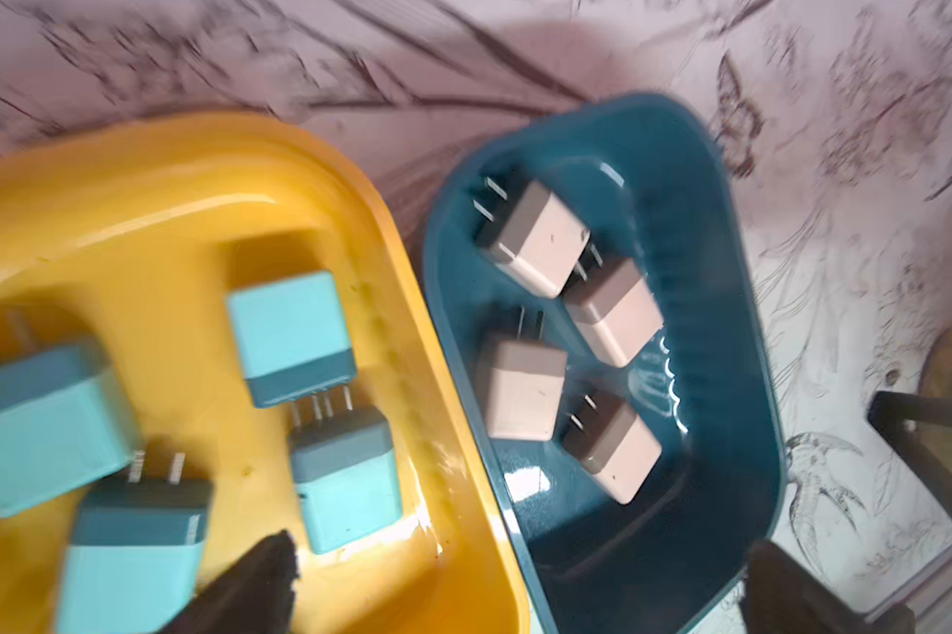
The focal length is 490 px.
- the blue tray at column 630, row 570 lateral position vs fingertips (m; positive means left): -0.061
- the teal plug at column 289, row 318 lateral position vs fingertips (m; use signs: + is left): +0.091
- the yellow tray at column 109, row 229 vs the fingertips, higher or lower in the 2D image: higher
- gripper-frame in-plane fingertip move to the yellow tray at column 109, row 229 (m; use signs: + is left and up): +0.157, +0.024
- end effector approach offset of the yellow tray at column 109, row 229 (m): 0.112
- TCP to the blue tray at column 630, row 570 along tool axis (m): 0.125
